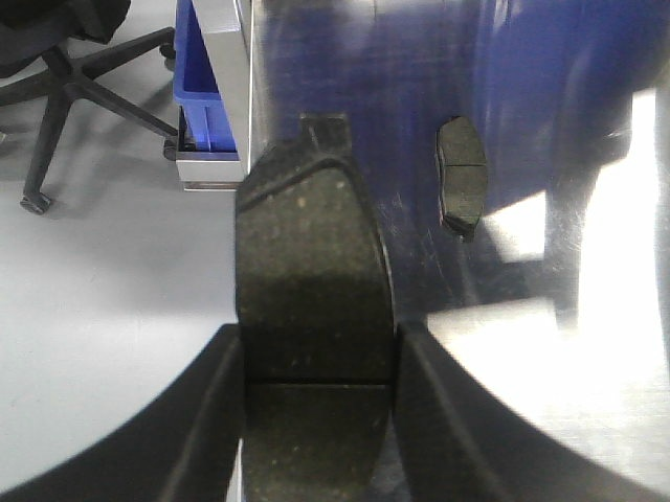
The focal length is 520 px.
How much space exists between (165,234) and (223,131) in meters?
0.474

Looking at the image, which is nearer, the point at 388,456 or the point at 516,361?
the point at 388,456

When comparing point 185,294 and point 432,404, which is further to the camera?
point 185,294

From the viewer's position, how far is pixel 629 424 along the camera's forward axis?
33.5cm

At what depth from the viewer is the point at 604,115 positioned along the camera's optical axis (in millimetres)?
444

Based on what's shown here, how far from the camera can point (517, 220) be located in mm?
400

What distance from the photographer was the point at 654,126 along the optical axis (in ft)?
1.434

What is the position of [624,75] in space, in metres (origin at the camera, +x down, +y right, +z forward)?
(-0.139, 0.269, 0.463)

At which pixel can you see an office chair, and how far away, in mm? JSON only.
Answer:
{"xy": [64, 84], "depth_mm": 1240}

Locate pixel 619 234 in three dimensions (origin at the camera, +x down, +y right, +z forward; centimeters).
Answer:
(0.3, 22.4, 39.3)

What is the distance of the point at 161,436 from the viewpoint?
0.241 feet

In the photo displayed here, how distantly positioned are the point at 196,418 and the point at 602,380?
0.346 meters

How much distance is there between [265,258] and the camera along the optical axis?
11.3 centimetres

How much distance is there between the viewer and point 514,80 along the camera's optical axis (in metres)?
0.463

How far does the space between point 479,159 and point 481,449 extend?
0.369m

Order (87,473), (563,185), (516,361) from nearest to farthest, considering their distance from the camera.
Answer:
1. (87,473)
2. (516,361)
3. (563,185)

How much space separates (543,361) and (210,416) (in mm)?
323

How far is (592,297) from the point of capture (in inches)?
14.65
